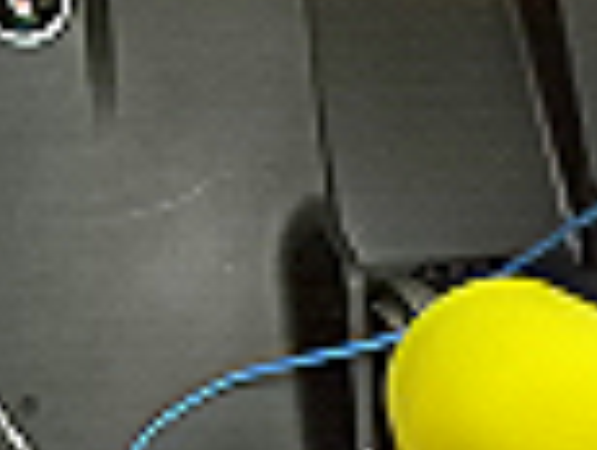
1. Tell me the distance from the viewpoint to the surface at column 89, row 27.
42.8 centimeters.
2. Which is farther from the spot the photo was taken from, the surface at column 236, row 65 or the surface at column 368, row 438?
The surface at column 236, row 65.
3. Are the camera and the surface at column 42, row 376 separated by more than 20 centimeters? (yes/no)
Yes.
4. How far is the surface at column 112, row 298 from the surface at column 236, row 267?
7.3 centimeters.
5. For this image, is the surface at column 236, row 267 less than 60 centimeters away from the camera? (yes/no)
Yes.
